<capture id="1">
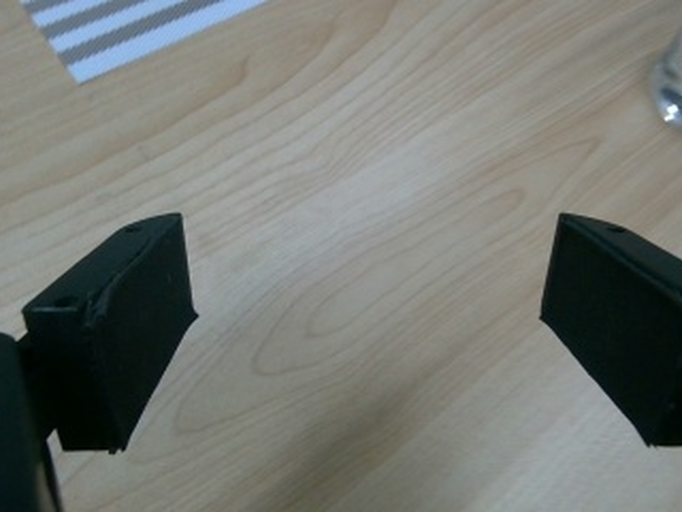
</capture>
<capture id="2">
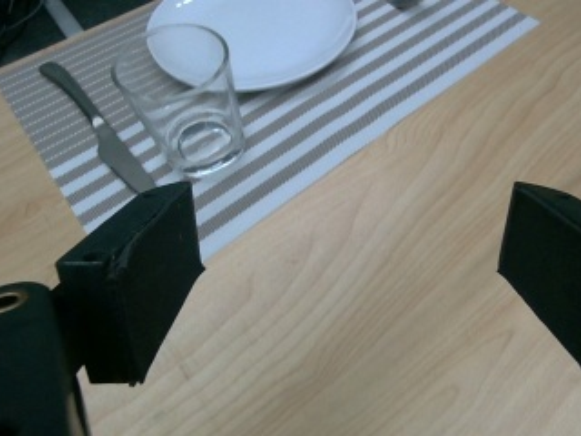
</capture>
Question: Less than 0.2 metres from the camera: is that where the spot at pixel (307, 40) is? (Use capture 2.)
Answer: Nope

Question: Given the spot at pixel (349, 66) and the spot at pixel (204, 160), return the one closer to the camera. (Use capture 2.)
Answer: Of the spot at pixel (349, 66) and the spot at pixel (204, 160), the camera is closer to the spot at pixel (204, 160).

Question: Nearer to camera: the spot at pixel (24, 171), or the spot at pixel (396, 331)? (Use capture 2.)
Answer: Of the spot at pixel (24, 171) and the spot at pixel (396, 331), the shallower in depth is the spot at pixel (396, 331).

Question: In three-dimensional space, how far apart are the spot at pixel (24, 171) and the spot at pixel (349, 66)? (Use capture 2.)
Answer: A straight line from the spot at pixel (24, 171) to the spot at pixel (349, 66) would be 0.288 metres long.

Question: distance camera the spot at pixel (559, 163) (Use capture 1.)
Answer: Measured from the camera, the spot at pixel (559, 163) is 0.198 metres away.

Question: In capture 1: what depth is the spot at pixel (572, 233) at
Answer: The range from the camera to the spot at pixel (572, 233) is 0.093 metres.

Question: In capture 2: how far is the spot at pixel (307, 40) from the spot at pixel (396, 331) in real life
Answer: Straight-line distance, the spot at pixel (396, 331) to the spot at pixel (307, 40): 0.280 metres.

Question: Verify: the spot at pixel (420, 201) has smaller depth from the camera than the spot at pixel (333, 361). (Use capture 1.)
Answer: Nope

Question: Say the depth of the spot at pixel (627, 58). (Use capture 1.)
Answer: The distance from the camera to the spot at pixel (627, 58) is 0.231 metres.

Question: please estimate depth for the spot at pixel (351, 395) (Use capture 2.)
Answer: The spot at pixel (351, 395) is at a depth of 0.219 metres.

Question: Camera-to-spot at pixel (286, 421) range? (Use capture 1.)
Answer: Measured from the camera, the spot at pixel (286, 421) is 0.148 metres away.

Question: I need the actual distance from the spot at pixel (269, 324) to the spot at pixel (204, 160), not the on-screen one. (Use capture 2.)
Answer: The actual distance between the spot at pixel (269, 324) and the spot at pixel (204, 160) is close to 0.128 metres.

